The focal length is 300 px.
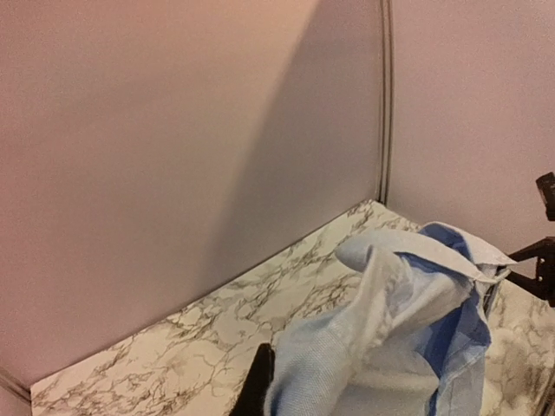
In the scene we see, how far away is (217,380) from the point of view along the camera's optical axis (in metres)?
0.487

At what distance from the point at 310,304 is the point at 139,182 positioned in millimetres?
431

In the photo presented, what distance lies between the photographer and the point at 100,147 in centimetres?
41.5

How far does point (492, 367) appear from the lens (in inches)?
15.78

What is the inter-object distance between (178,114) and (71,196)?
0.230 meters

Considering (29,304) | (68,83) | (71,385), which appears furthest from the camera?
(71,385)

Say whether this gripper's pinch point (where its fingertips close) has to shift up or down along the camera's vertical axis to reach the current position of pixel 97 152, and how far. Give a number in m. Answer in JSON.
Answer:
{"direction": "up", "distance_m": 0.136}

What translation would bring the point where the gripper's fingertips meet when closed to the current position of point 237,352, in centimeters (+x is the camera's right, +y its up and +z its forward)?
(-7.6, -24.5, 44.6)

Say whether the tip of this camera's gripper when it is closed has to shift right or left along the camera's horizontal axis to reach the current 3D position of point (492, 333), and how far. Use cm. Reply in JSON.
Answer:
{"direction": "right", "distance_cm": 45.4}

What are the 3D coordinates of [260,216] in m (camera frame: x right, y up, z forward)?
(-0.033, -0.029, 0.680)

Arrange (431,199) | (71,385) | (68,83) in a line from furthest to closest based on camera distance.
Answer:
(431,199), (71,385), (68,83)

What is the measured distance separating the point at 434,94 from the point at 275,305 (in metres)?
0.650

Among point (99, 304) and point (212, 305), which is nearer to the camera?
point (99, 304)

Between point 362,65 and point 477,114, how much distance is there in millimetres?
315

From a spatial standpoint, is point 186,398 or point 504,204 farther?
point 504,204

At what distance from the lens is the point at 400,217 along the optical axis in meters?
0.818

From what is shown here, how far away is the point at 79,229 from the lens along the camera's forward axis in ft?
1.439

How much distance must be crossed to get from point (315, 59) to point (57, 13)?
1.670ft

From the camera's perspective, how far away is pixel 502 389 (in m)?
0.357

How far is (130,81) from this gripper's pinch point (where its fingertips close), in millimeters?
456

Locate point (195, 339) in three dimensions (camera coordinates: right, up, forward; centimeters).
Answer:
(-16.9, -28.9, 56.9)

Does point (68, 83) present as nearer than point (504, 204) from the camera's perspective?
Yes

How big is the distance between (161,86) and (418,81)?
2.039 feet

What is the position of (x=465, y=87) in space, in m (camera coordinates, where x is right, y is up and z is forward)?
(0.453, 0.275, 0.567)

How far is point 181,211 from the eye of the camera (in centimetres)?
55.4

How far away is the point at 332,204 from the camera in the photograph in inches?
32.46

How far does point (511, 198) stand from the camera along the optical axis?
22.36 inches
